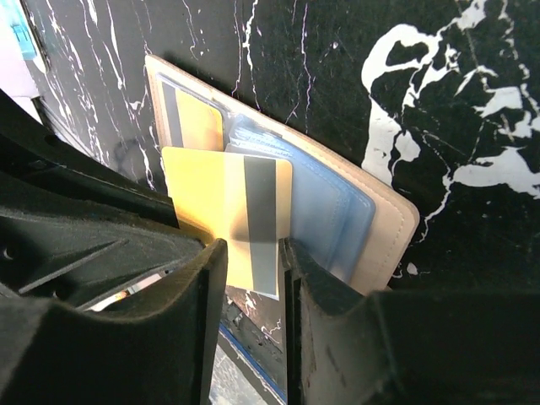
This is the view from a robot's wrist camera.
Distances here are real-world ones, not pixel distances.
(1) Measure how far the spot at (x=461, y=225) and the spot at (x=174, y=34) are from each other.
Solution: I get 5.7 inches.
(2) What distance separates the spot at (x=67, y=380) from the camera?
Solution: I'd estimate 1.4 inches.
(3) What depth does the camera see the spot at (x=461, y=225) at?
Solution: Its depth is about 3.6 inches.
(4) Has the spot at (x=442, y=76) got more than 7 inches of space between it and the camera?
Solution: no
